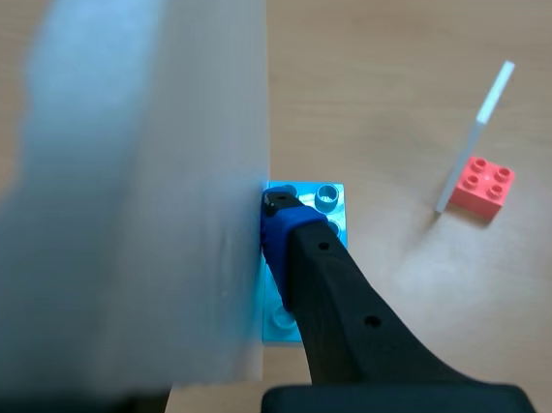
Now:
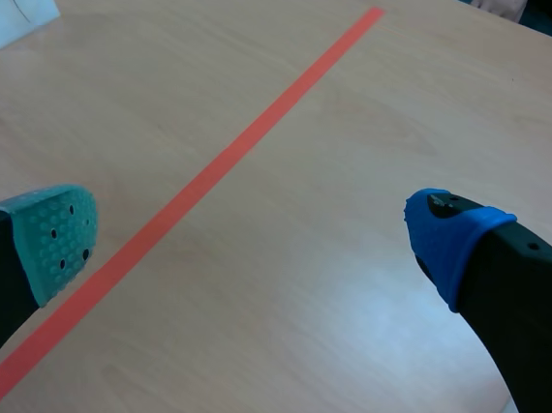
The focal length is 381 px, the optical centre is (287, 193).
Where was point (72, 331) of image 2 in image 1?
out of view
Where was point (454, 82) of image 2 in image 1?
[288, 9]
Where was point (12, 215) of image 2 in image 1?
on the gripper
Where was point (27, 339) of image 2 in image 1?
out of view
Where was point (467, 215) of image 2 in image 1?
on the gripper
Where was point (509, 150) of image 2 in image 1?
[353, 52]
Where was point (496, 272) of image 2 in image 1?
on the gripper
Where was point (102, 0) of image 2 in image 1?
out of view
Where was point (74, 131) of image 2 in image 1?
out of view
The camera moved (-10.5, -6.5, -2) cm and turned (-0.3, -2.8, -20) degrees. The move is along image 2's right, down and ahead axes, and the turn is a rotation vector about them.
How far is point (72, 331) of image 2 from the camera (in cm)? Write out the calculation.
Match in image 1: out of view, so can't triangulate
Depth by eye ≈ 27.8 cm
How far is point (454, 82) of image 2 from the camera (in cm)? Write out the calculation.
Match in image 1: (288, 9)
Lens distortion: small
Without the rotation = (288, 9) rotated by (0.3, 2.8, 20) degrees = (370, 20)
Disparity in x = 370 - 454 = -84 px
Pixels from centre = 370 - 287 = 83 px
Depth = (focal length · move right - pixels from centre · move ahead) / disparity = (381 · (-10.5) - 83 · (-2)) / (-84) = (-4000.5 - (-166)) / (-84) = -3834.5 / (-84) = 45.6 cm
